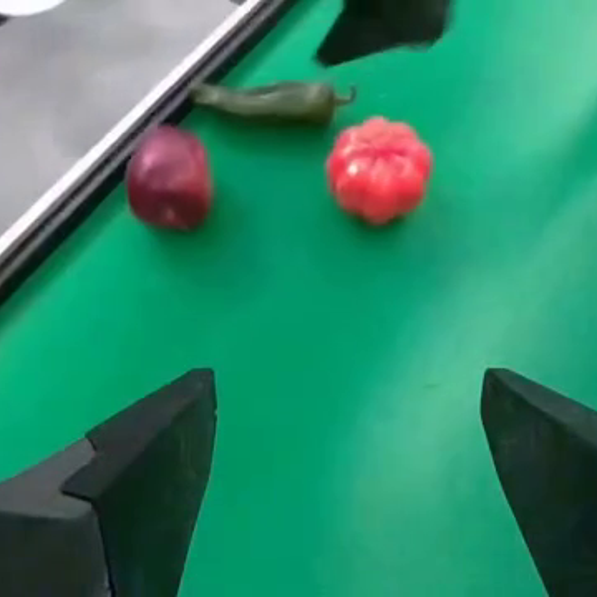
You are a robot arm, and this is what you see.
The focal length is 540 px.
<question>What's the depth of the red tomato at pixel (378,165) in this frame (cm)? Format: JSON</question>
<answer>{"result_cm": 39.9}</answer>
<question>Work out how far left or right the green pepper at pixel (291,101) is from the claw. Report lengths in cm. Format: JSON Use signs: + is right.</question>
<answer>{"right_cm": -2.5}</answer>
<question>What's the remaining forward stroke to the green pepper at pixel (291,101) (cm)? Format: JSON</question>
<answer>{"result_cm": 38.3}</answer>
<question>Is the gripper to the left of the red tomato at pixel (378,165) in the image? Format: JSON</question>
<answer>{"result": true}</answer>
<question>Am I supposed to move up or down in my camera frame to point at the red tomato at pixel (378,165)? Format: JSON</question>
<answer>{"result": "up"}</answer>
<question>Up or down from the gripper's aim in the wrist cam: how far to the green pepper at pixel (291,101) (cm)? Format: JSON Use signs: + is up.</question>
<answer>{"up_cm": 6.1}</answer>
